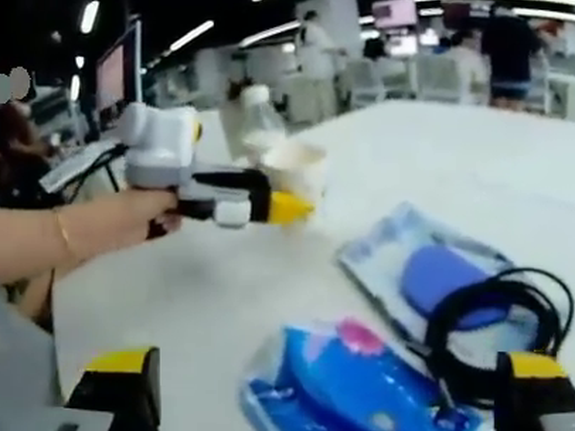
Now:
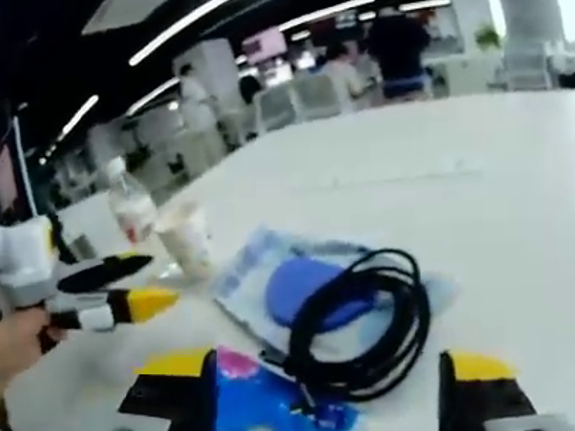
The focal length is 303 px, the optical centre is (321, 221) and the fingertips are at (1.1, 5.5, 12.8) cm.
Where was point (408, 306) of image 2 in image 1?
[549, 331]
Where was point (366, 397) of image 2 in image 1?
[488, 407]
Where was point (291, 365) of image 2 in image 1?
[434, 359]
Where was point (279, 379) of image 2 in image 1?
[407, 367]
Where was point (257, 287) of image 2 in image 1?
[393, 263]
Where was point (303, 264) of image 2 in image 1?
[443, 254]
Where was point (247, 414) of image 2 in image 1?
[372, 397]
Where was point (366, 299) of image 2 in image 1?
[501, 310]
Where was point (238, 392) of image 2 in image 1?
[363, 370]
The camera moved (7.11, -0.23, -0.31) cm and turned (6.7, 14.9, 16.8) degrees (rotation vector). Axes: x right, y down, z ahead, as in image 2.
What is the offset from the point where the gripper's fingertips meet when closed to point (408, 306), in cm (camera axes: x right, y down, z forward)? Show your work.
Same point in image 1: (549, 331)
Lens distortion: too large to triangulate
Depth by eye ≈ 18.2 cm
Right of the camera ≈ 5.6 cm
Down from the camera ≈ 5.4 cm
From the fingertips = (right, down, depth) - fingertips = (5.6, 5.4, 18.2) - (1.1, 5.5, 12.8) = (4.5, -0.1, 5.4) cm
Would the fingertips close on that exact spot? no
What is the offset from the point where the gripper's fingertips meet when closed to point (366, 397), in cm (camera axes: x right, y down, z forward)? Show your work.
Same point in image 1: (488, 407)
Lens distortion: too large to triangulate
Depth by eye ≈ 15.9 cm
Right of the camera ≈ 2.7 cm
Down from the camera ≈ 10.6 cm
From the fingertips = (right, down, depth) - fingertips = (2.7, 10.6, 15.9) - (1.1, 5.5, 12.8) = (1.6, 5.1, 3.1) cm
Would the fingertips close on that exact spot? no
